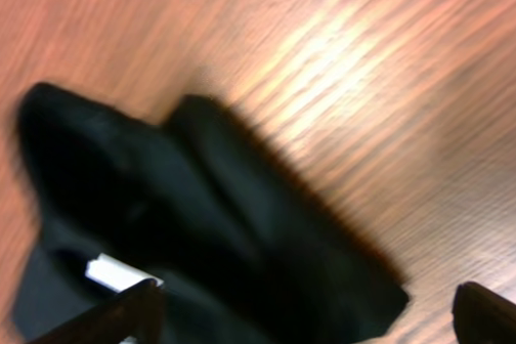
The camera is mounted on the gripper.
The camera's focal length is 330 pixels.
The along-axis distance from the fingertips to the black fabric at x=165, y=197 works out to 10.1 centimetres.
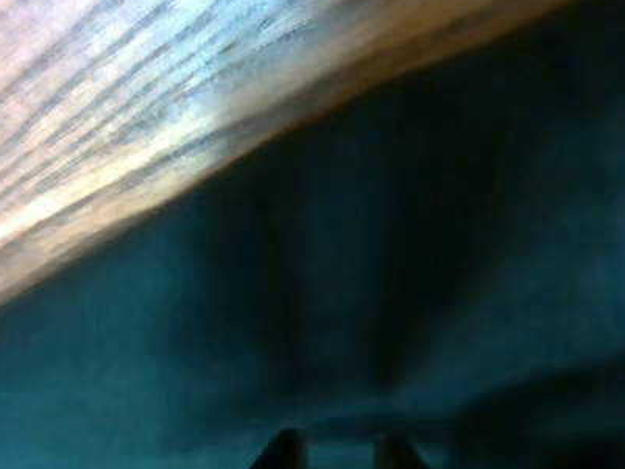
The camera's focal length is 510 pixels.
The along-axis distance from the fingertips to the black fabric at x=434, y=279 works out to 3.3 centimetres.
